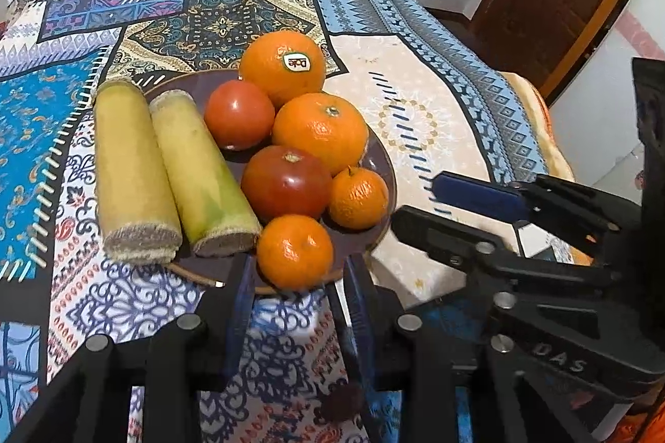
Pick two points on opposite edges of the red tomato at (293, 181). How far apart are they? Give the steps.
Real size ≈ 4.9 cm
Edge pixels: (240, 184), (331, 180)
Size in pixels = √((331 - 240)² + (184 - 180)²) = 91 px
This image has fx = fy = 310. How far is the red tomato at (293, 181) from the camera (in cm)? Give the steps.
Depth = focal length · real size / size in pixels = 310 · 4.9 / 91 = 16.7 cm
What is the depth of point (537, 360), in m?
0.052
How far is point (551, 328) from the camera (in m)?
0.063
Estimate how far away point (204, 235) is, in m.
0.135
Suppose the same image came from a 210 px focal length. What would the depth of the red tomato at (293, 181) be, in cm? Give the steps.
Depth = focal length · real size / size in pixels = 210 · 4.9 / 91 = 11.3 cm
